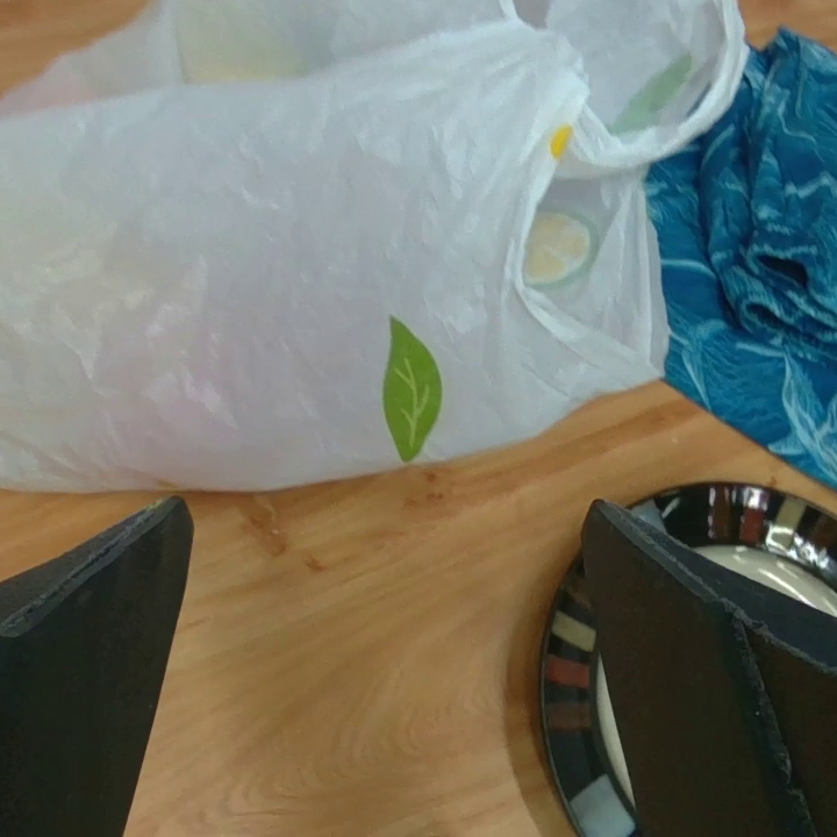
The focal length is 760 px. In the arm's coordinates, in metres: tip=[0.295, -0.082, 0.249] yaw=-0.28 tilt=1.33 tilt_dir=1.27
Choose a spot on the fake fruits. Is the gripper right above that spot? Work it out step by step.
Fake fruits: pixel (557, 248)
Going straight down, the gripper lands at: (339, 681)
Offset right in the image ≈ 0.090 m
Offset up in the image ≈ 0.181 m
Image right, in the arm's axes = (cos(yaw), sin(yaw)) = (cos(-0.28), sin(-0.28)) = (0.961, -0.276)
Image up, in the arm's axes = (-sin(yaw), cos(yaw)) = (0.276, 0.961)
Move = offset right × image right + offset up × image up = 0.090 × (0.961, -0.276) + 0.181 × (0.276, 0.961) = (0.136, 0.149) m
Target = tip + move = (0.295, -0.082) + (0.136, 0.149) = (0.431, 0.067) m
Length of the move = √(0.136² + 0.149²) = 0.202 m
Lined up (within 0.02 m)? 0.202 ≥ 0.02, so no
